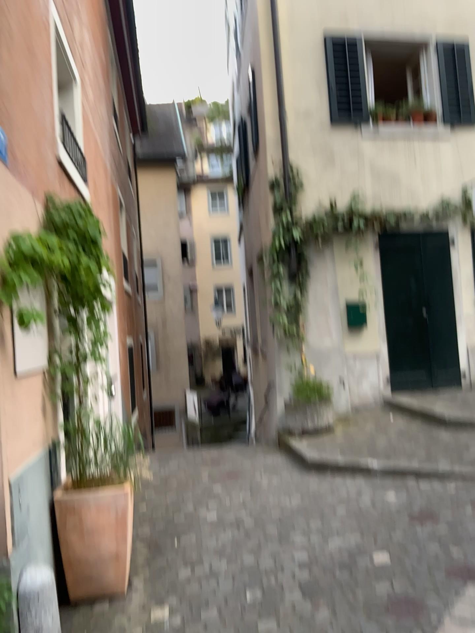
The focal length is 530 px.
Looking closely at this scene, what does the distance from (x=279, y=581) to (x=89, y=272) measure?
2093 mm

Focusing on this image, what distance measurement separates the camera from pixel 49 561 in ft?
9.11

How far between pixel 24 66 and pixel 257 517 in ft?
11.1

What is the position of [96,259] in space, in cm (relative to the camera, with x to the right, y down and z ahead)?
(-90, -35, 338)

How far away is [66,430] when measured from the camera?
3.17 metres

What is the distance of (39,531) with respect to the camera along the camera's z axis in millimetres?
2559

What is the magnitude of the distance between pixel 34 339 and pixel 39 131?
4.89ft

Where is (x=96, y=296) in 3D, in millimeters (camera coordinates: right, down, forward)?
(-900, -114, 3365)

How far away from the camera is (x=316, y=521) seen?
142 inches

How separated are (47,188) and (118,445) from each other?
5.58ft

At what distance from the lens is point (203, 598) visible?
111 inches

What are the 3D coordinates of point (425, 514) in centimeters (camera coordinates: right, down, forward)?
(123, 131, 348)

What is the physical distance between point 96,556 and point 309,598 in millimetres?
1211

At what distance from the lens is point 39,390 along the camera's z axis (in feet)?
9.14

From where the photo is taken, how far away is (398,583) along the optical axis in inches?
106

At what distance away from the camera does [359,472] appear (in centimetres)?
462

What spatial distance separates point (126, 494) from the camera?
3062 mm
